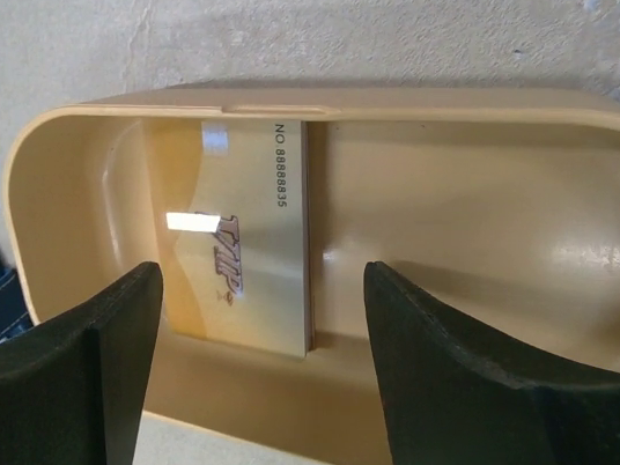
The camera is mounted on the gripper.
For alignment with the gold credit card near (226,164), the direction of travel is left.
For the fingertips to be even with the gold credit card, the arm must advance 2.6 cm.
